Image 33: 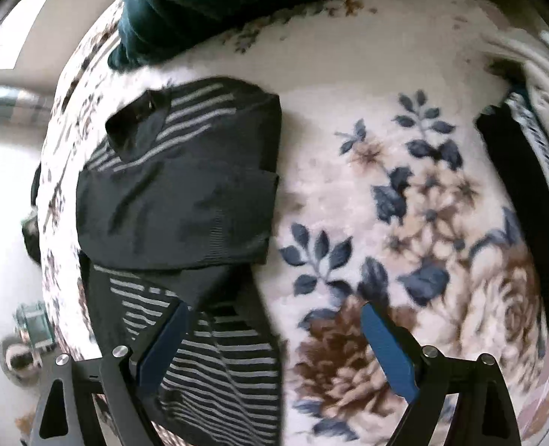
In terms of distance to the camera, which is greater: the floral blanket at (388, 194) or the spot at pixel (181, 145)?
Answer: It would be the spot at pixel (181, 145).
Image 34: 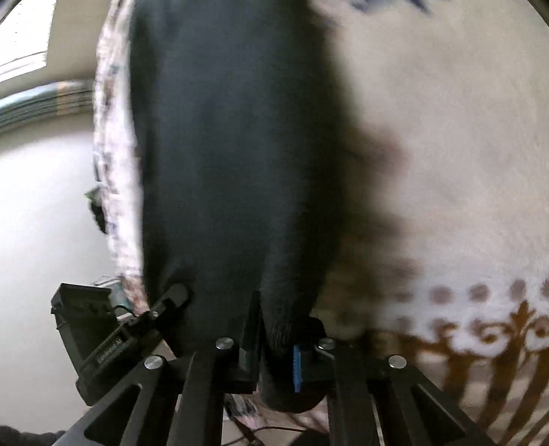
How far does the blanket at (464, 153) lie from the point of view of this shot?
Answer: Estimated at 2.2 in.
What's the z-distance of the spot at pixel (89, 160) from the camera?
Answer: I'd estimate 57.0 in.
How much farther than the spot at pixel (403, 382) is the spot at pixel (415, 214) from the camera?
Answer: 1.0 in.
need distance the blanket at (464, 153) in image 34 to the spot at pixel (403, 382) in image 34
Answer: It's about 3.0 in.
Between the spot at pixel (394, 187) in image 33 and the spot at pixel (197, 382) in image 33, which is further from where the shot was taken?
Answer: My answer is the spot at pixel (197, 382) in image 33.
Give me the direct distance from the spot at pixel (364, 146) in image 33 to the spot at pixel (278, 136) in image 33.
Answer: They're about 3.5 in apart.
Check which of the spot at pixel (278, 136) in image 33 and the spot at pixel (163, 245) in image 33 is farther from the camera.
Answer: The spot at pixel (163, 245) in image 33 is farther.
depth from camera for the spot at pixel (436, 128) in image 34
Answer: Roughly 2.3 in.
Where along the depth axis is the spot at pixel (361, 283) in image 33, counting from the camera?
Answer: 8.3 in or so.
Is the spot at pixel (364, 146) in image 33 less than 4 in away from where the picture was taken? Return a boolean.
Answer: false
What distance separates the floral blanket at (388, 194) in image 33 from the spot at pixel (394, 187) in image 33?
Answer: The distance is about 0.4 in.
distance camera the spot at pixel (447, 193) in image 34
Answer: Close to 2.5 in.
